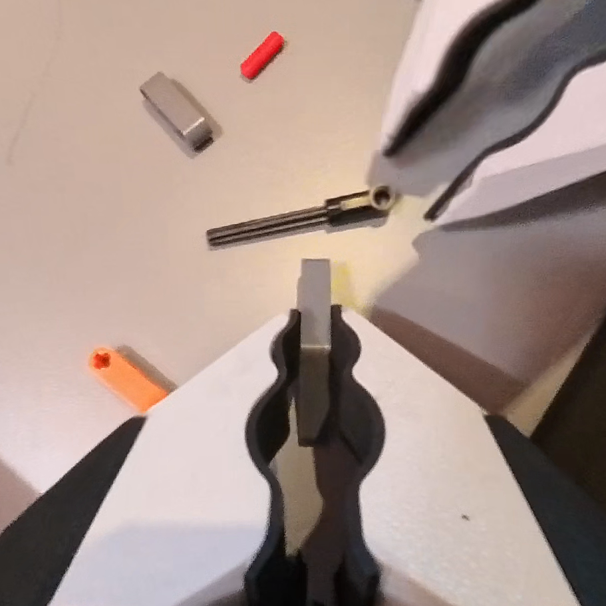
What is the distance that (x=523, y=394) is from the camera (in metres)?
0.152

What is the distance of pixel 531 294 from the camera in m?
0.159

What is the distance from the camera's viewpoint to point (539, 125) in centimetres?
12.1

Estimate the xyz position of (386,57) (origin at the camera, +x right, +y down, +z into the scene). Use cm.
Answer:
(2.6, -7.4, 17.6)

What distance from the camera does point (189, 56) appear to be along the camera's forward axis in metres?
0.174

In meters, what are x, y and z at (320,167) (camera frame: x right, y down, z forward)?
(0.006, -0.039, 0.167)

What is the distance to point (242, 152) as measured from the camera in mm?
168

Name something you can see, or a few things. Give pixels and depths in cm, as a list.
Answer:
- orange beam (127, 376): 14.4 cm
- red pin (261, 54): 17.0 cm
- grey beam (179, 111): 16.2 cm

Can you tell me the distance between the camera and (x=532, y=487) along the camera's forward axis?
0.076 metres

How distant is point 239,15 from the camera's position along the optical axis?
0.178 meters

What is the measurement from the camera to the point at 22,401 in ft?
0.491
